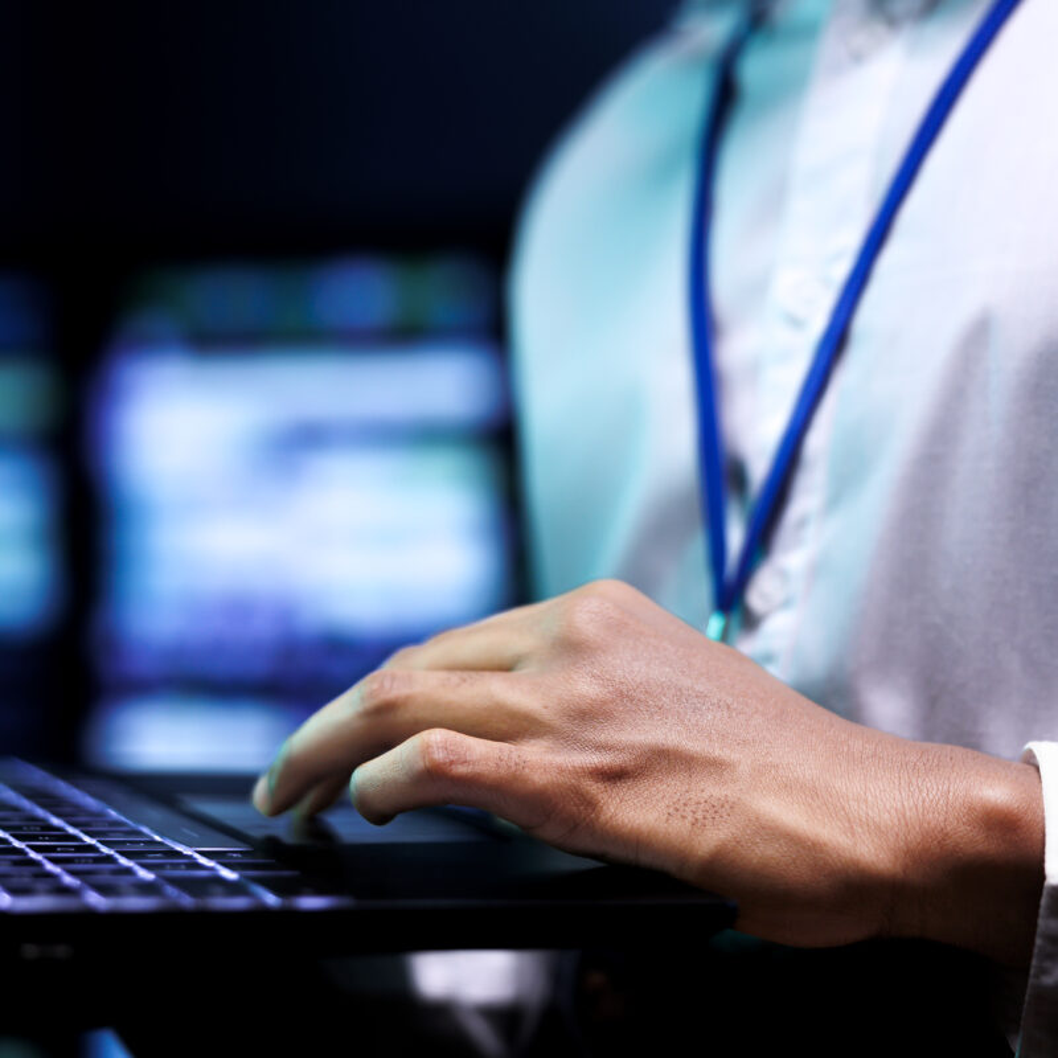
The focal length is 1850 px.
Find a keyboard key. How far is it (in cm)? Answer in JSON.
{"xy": [212, 888], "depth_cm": 35.0}
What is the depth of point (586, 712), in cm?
40.5
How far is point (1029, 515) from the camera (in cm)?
45.0
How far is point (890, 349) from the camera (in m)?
0.487
